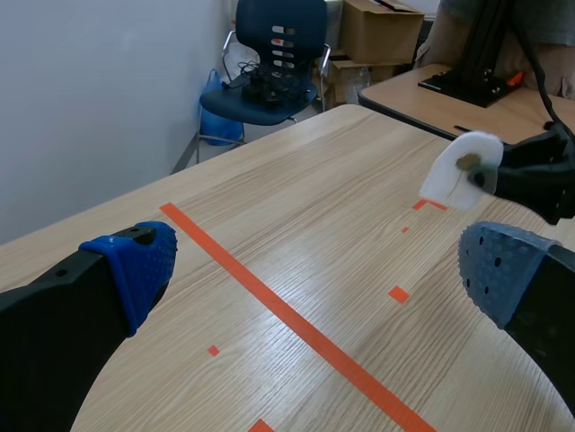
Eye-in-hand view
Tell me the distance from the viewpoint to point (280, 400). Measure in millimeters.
314

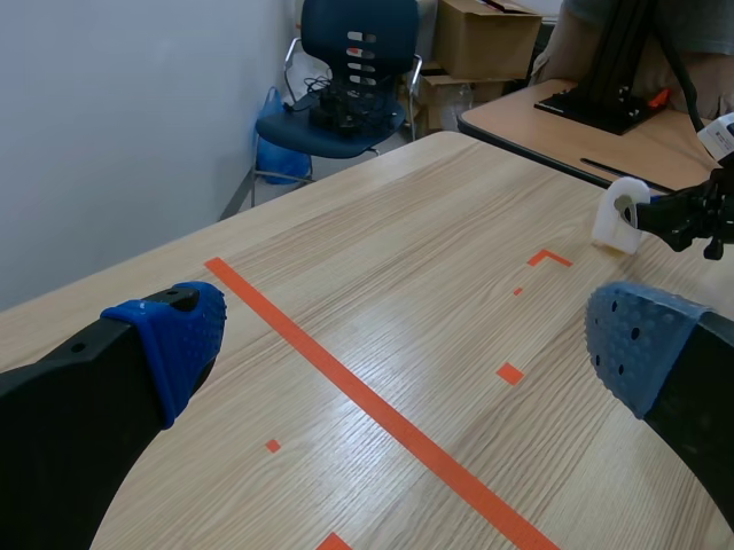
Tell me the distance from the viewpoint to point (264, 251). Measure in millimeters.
532

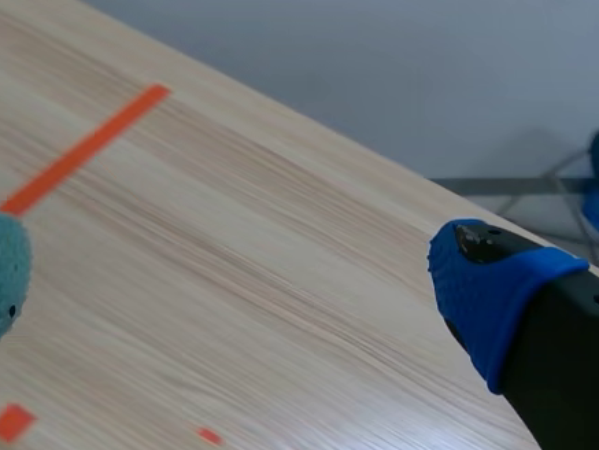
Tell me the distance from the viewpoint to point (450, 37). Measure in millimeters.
1192

